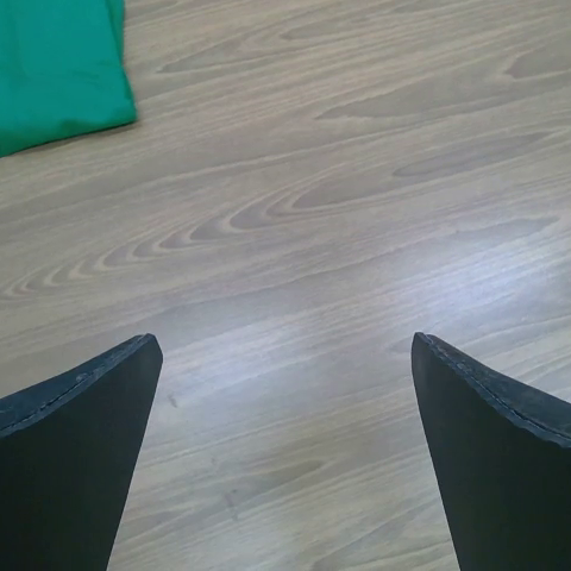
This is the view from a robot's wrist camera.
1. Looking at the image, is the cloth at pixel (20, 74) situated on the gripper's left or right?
Left.
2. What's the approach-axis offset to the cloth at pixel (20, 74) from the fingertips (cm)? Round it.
~32 centimetres.
